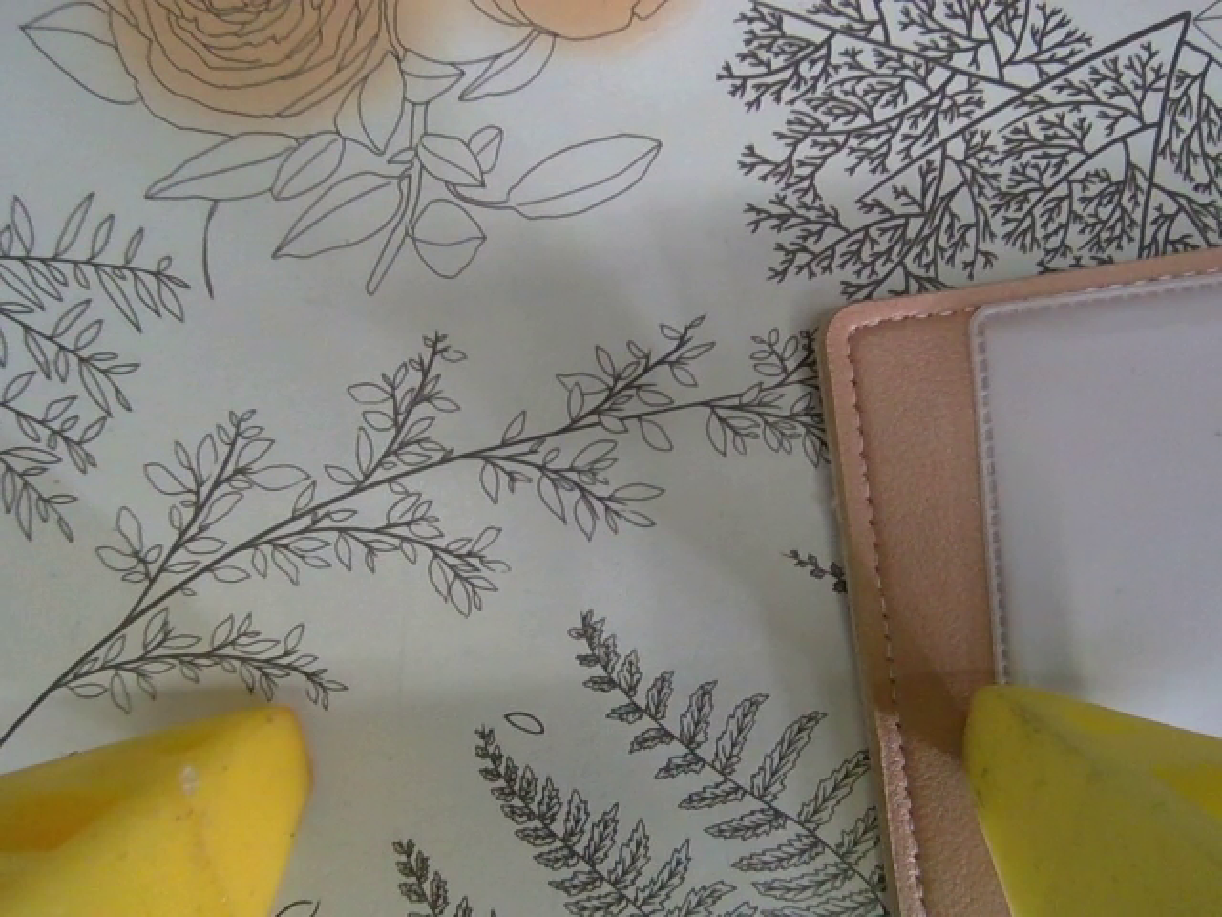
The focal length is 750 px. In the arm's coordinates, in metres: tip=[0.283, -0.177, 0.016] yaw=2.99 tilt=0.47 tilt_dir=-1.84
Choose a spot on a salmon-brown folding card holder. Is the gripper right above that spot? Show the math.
Salmon-brown folding card holder: at (1024, 428)
Spot straight below the gripper: (630, 724)
Gap right in the image: about 0.052 m
Gap up in the image: about 0.037 m
Image right, in the arm's axes = (cos(yaw), sin(yaw)) = (cos(2.99), sin(2.99)) = (-0.989, 0.151)
Image up, in the arm's axes = (-sin(yaw), cos(yaw)) = (-0.151, -0.989)
Move = gap right * image right + gap up * image up = 0.052 * (-0.989, 0.151) + 0.037 * (-0.151, -0.989) = (-0.057, -0.029) m
New position = tip + move = (0.283, -0.177) + (-0.057, -0.029) = (0.226, -0.206) m
Distance to move = sqrt((-0.057)^2 + (-0.029)^2) = 0.064 m
Lined up (within 0.02 m)? 0.064 >= 0.02, so no
